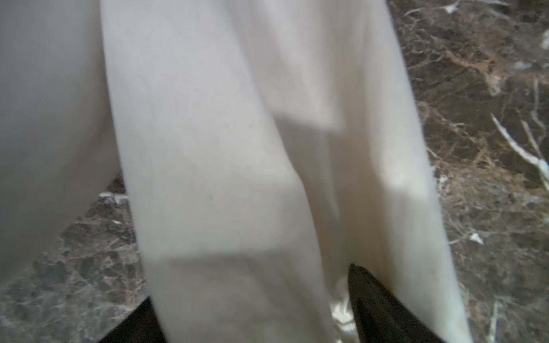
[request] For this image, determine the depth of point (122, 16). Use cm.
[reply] Approx. 6.8 cm
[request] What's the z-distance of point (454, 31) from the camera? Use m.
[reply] Approx. 0.157 m
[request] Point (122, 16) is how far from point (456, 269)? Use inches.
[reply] Approx. 9.0 in
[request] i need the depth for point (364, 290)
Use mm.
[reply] Approx. 77 mm
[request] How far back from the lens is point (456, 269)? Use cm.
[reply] Approx. 13.6 cm
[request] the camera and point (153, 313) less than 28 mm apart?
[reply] No
